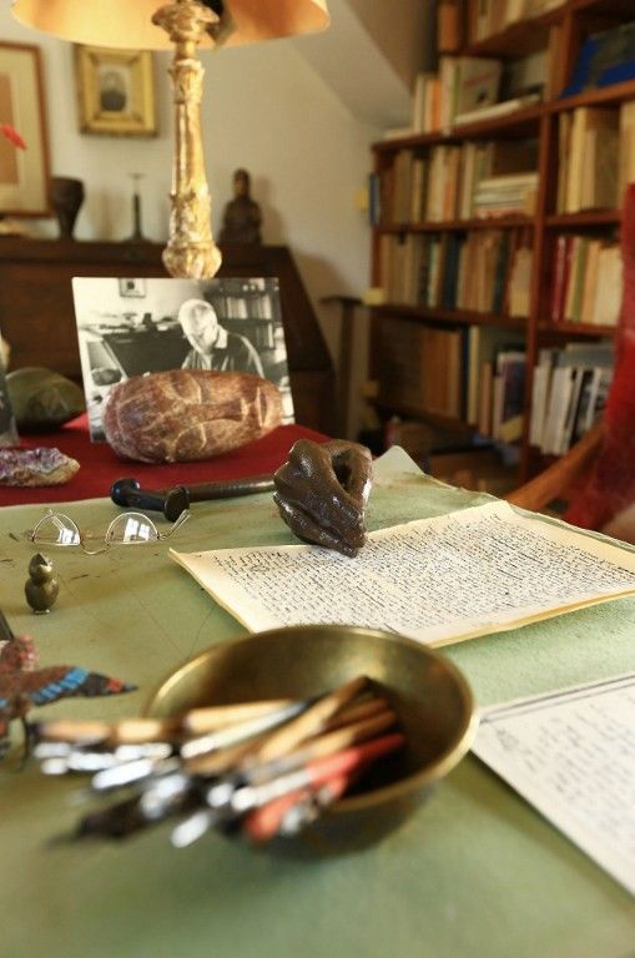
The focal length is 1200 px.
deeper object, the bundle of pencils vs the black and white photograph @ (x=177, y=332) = The black and white photograph.
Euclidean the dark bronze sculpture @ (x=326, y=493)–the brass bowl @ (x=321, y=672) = 26.4 centimeters.
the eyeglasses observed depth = 84.6 centimeters.
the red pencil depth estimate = 46.9 centimeters.
